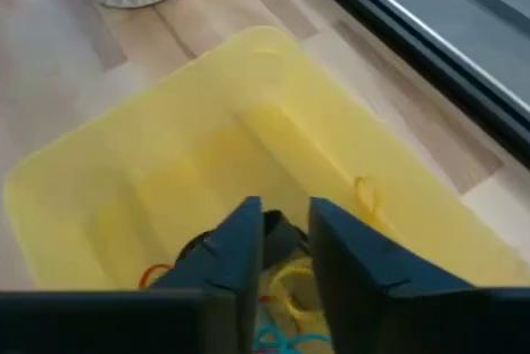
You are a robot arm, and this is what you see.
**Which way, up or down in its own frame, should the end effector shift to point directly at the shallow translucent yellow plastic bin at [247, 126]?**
down

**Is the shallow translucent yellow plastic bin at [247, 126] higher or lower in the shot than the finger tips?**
higher

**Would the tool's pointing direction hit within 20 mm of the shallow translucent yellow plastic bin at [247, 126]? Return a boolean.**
false

